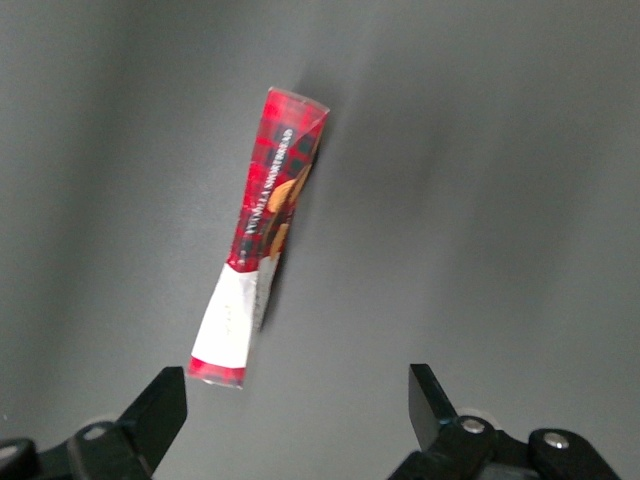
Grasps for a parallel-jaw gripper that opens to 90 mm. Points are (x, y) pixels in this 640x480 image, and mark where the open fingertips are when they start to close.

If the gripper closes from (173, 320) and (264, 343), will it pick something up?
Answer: No

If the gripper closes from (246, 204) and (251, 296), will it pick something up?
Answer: No

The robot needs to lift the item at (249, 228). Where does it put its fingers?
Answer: [[222, 229], [280, 246]]

